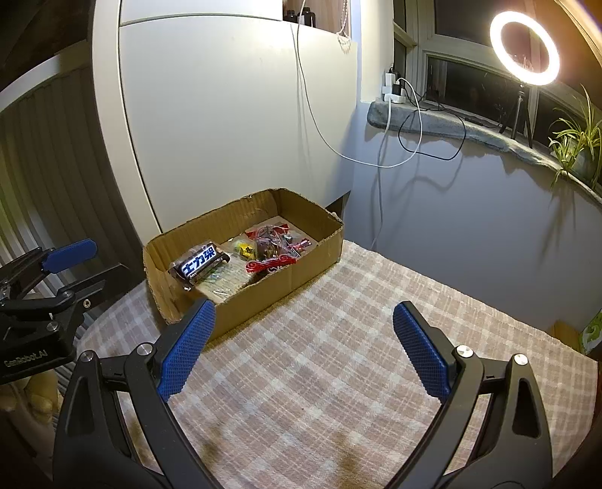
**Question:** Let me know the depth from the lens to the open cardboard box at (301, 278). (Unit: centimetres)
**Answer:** Looks like 29.6 centimetres.

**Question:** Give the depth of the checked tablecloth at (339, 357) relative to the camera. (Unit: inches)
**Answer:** Roughly 8.9 inches.

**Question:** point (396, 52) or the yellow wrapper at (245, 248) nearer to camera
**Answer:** The yellow wrapper at (245, 248), it seems.

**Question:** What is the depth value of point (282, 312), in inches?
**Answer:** I'd estimate 10.9 inches.

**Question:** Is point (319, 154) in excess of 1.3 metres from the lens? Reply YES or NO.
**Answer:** NO.

